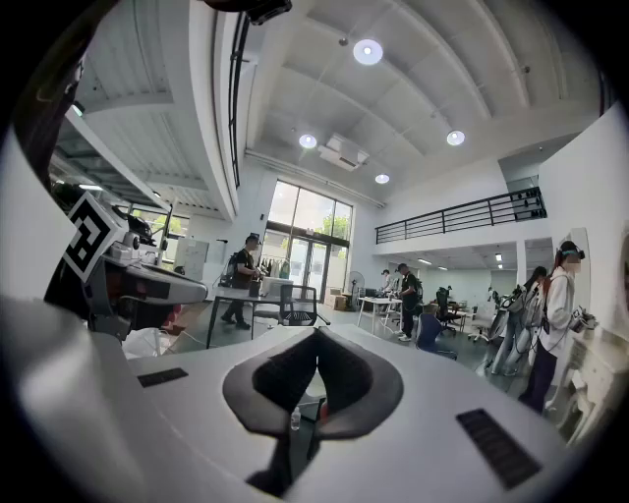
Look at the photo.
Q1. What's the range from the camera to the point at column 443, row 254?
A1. Approx. 494 centimeters.

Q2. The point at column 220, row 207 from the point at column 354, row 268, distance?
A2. Approx. 565 centimeters.

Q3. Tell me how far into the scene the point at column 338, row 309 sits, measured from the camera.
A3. Approx. 551 centimeters.

